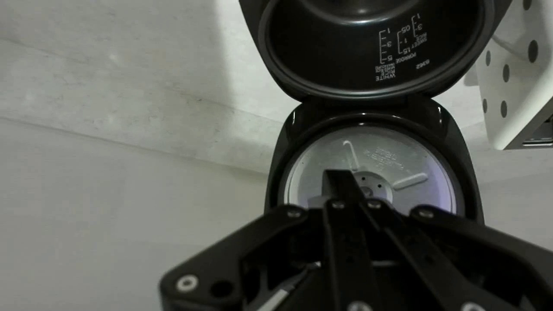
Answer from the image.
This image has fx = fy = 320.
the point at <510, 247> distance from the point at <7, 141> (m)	0.732
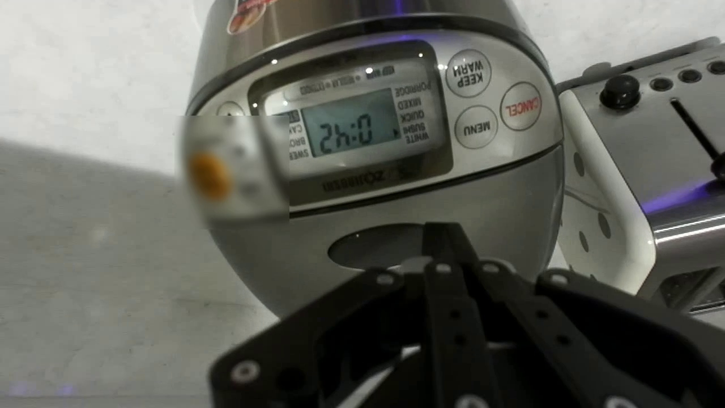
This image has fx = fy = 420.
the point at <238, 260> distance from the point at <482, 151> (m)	0.151
